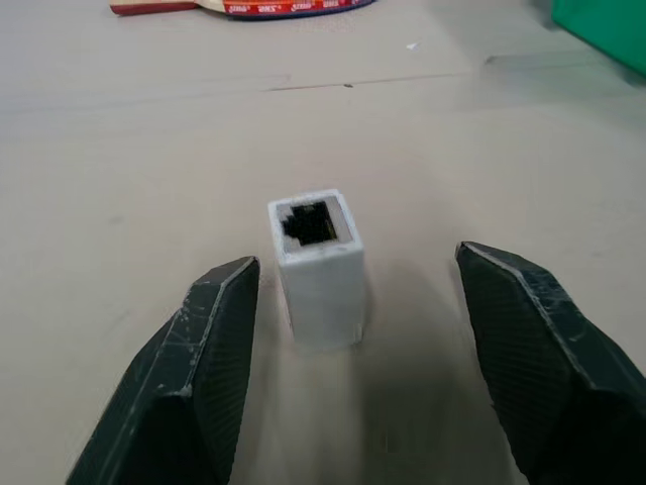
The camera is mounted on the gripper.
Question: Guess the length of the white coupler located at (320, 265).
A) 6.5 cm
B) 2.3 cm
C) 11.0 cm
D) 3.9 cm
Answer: D

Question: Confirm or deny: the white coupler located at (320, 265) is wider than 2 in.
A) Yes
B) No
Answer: B

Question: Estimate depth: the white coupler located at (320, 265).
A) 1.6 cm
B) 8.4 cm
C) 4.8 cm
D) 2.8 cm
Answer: B

